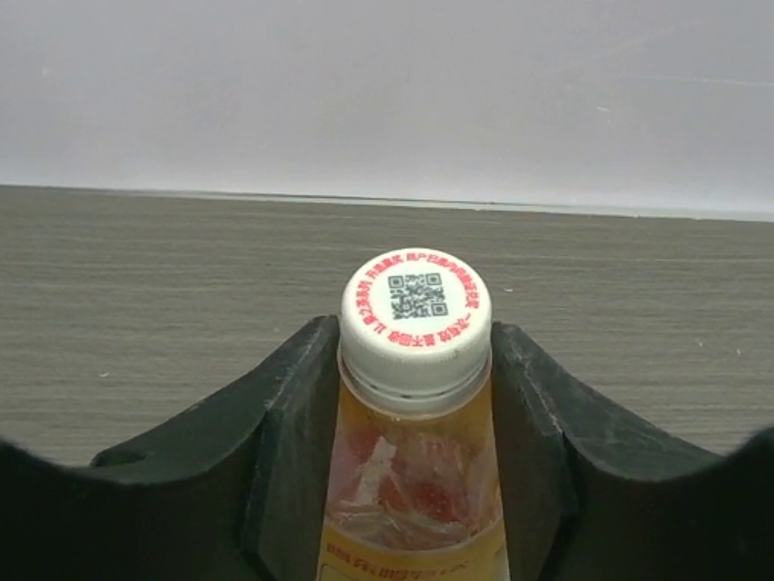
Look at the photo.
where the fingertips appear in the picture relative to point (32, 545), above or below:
above
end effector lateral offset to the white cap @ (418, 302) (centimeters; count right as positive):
0.2
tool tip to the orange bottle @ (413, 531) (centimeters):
4.2
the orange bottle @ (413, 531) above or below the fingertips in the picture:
below
